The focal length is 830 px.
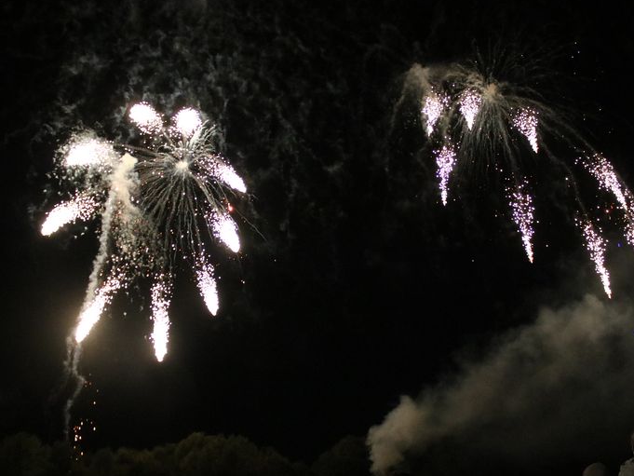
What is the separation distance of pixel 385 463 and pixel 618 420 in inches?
613

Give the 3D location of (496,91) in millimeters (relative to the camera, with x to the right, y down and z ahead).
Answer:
(4223, -3433, 19446)

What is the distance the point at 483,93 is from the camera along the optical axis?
63.9 feet

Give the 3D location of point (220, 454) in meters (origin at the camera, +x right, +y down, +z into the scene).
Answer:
(-7.05, 15.72, 59.93)

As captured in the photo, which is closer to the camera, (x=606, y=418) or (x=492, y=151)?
(x=492, y=151)

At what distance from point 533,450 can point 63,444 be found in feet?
96.9

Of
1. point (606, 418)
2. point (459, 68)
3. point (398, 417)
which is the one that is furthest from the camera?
point (398, 417)

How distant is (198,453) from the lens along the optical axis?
59402 mm

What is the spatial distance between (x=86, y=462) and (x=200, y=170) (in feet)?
133

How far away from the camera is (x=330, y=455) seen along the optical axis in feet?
208

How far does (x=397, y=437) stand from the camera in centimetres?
5319

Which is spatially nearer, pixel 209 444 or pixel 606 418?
pixel 606 418

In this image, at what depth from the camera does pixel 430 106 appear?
20013 mm

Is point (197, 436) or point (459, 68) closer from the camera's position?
point (459, 68)

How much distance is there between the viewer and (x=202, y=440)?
62.1 m

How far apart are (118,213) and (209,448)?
141 feet

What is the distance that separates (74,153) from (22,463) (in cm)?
3600

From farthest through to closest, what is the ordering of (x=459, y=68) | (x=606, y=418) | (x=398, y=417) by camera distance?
(x=398, y=417) → (x=606, y=418) → (x=459, y=68)

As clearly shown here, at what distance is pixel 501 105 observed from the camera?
19.7 m

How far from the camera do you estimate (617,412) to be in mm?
43316

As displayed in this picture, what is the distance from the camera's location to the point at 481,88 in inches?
763

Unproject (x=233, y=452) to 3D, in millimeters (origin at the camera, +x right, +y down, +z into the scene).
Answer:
(-6141, 15698, 60356)

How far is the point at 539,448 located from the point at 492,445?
116 inches
